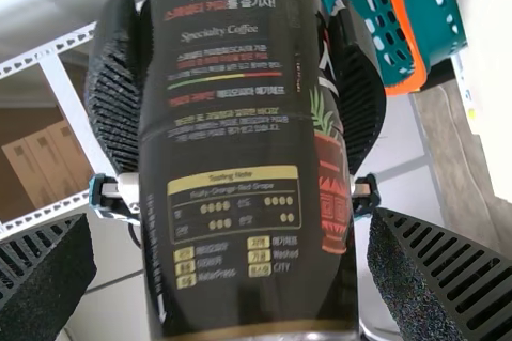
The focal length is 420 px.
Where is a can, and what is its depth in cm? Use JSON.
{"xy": [249, 231], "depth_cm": 10.4}
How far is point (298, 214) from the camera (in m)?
0.107
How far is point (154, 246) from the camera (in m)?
0.110
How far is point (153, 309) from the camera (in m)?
0.109
